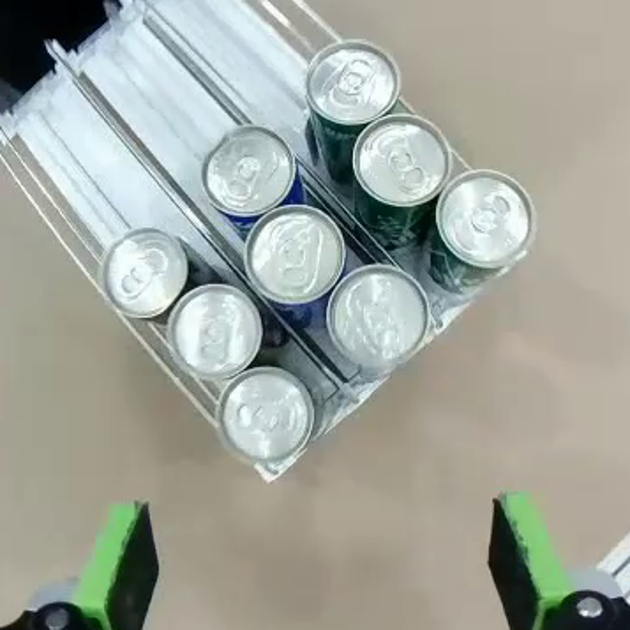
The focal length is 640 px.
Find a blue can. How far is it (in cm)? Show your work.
Location: (253, 179)
Endpoints: (208, 198), (292, 152)
Apparent size = √((292 − 208)² + (198 − 152)²) = 96 px
Actual size ≈ 5.1 cm
Depth = focal length × actual size ÷ apparent size = 640 × 5.1 ÷ 96 = 34.0 cm
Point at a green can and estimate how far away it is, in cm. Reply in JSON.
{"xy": [484, 232], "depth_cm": 31.5}
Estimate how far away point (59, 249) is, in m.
0.48
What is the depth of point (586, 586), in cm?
10.3
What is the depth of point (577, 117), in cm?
46.2
